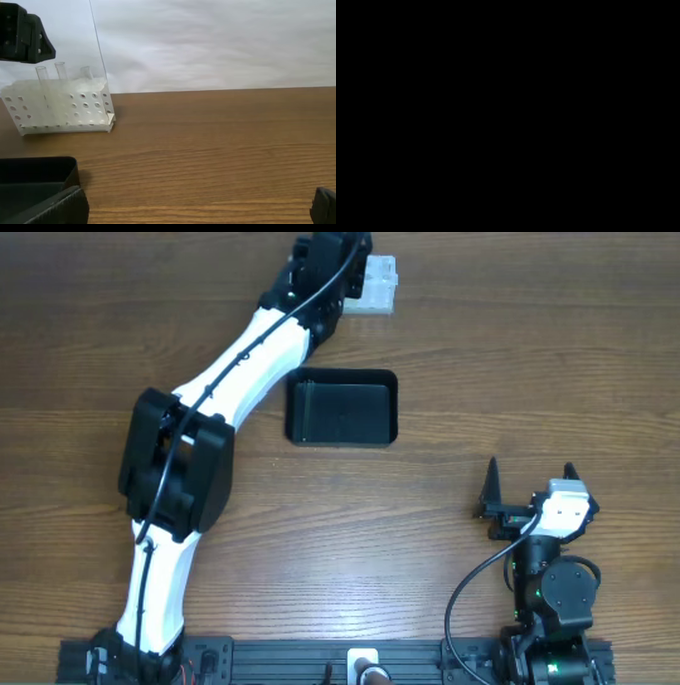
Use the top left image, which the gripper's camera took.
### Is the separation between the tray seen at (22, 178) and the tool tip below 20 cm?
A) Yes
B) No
B)

